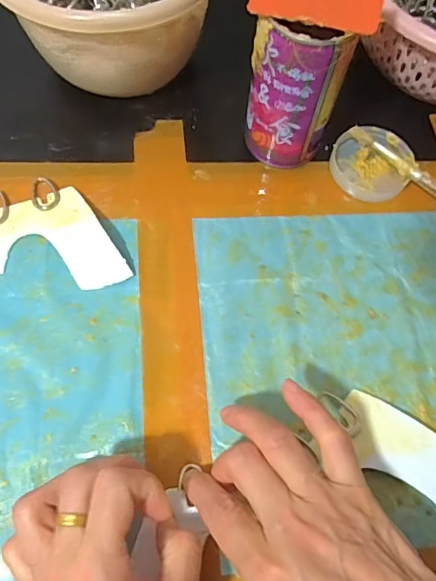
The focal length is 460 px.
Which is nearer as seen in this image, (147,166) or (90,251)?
(90,251)

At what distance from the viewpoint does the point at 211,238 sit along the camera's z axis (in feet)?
1.170

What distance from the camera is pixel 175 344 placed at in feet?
1.057

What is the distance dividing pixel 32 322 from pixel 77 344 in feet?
0.119

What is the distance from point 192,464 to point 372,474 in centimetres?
11.3

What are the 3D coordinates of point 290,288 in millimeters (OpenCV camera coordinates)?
(54, -2, 345)

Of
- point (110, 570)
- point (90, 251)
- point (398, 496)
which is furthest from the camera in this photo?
point (90, 251)

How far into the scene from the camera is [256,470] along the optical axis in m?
0.241

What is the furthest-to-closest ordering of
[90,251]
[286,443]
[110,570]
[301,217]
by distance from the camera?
[301,217], [90,251], [286,443], [110,570]

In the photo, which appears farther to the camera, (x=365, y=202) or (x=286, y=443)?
(x=365, y=202)

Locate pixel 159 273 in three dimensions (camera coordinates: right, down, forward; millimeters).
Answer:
(-43, -12, 343)

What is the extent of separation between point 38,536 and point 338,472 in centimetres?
15.6

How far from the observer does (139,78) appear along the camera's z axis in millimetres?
372

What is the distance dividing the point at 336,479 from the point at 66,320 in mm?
203

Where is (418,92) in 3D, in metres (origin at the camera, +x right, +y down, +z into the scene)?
(0.175, -0.173, 0.402)

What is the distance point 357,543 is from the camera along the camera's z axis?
0.218 metres

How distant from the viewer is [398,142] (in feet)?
1.255

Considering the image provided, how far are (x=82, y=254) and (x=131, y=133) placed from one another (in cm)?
12.5

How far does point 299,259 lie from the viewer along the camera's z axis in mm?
355

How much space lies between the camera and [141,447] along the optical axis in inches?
11.56

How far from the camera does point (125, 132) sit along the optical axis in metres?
0.393

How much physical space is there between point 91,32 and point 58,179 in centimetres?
11.1

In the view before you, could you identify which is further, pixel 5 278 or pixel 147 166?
pixel 147 166
